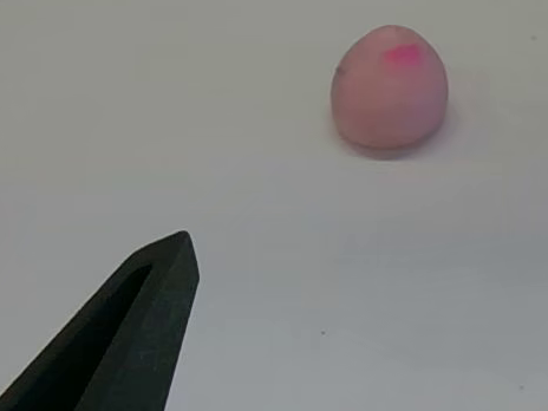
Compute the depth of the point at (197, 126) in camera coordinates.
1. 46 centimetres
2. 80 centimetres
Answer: 1.
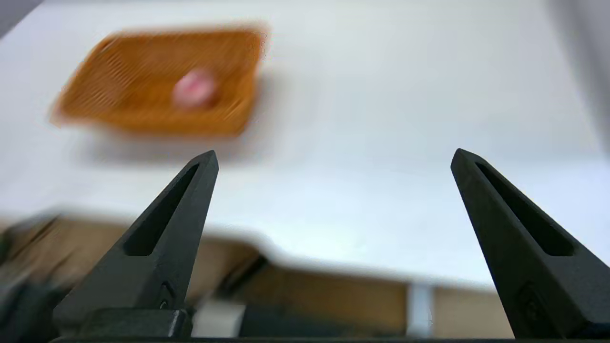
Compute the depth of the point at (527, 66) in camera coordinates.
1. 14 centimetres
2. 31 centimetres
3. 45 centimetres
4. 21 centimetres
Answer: 3.
